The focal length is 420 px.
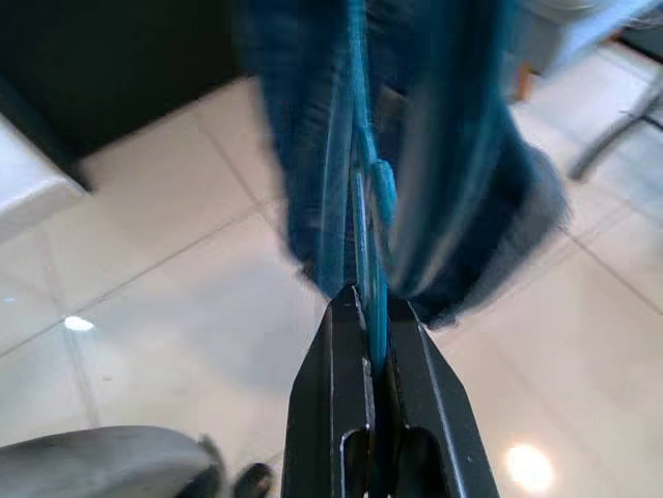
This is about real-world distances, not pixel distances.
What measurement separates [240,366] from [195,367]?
9.8cm

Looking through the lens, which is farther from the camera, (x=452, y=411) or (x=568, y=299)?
(x=568, y=299)

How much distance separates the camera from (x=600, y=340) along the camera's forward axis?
838 mm

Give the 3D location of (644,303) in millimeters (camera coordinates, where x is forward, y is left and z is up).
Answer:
(852, -633, -110)

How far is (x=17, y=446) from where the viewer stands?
0.301m

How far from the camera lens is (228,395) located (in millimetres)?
849

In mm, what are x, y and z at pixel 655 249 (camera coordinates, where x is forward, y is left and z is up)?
(884, -679, -1)

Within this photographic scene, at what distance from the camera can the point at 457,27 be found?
79 mm

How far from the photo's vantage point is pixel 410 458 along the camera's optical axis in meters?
0.065

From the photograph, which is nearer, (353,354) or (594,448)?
(353,354)

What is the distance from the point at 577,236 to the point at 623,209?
0.406ft

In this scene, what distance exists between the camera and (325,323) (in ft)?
0.298

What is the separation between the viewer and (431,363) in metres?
0.075

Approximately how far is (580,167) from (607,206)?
0.110 meters

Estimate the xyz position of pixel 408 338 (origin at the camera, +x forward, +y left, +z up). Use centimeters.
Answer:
(7.8, -1.4, -1.7)

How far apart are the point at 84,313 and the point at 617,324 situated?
1.163 metres

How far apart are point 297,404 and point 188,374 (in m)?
0.895

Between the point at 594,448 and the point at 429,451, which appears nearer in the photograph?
the point at 429,451

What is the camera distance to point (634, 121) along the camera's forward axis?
0.880 meters

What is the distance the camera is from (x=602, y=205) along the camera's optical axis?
935 mm
